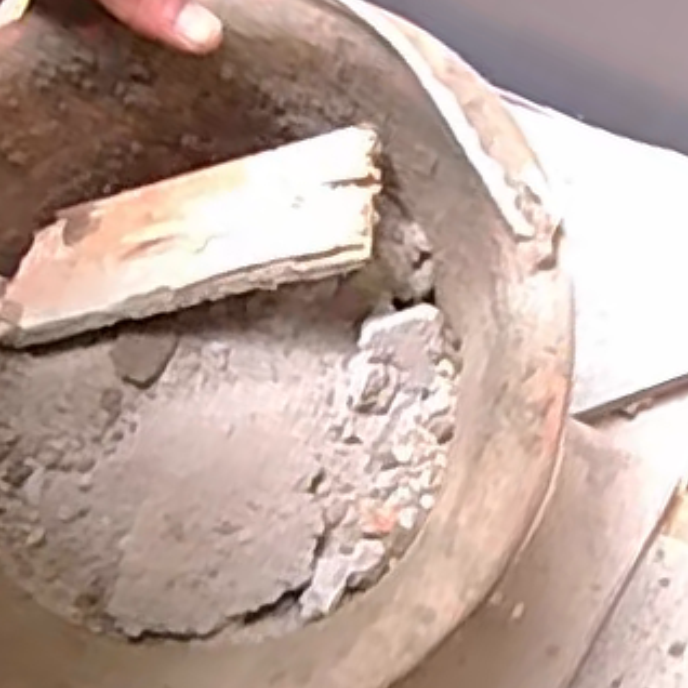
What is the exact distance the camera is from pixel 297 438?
0.424 m

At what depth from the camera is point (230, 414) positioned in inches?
16.55

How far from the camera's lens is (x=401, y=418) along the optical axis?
16.98 inches

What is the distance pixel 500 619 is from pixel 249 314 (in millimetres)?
163

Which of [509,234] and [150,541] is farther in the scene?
[150,541]

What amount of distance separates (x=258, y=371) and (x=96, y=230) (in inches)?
3.08

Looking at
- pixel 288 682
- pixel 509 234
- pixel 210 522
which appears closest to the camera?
pixel 288 682

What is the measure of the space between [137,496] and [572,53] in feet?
1.286

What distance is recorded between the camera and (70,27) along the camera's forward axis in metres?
0.420

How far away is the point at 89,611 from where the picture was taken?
42.4 cm

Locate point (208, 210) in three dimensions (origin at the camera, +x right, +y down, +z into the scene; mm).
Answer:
(-46, -45, 421)

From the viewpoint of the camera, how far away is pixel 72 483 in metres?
0.434

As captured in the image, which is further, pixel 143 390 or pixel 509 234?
pixel 143 390

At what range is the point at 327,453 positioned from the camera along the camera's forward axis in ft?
1.414

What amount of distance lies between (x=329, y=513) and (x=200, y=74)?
6.36 inches

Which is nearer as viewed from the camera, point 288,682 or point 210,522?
point 288,682

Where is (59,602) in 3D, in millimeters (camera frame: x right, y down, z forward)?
(-100, 91, 425)

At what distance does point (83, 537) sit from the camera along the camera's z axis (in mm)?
433

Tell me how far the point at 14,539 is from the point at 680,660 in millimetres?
264

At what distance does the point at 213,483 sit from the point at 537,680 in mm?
160

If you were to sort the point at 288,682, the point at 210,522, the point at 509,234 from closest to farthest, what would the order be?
the point at 288,682
the point at 509,234
the point at 210,522

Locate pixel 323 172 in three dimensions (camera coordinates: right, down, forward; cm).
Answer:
(-0.7, -5.8, 41.2)

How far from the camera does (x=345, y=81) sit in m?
0.418
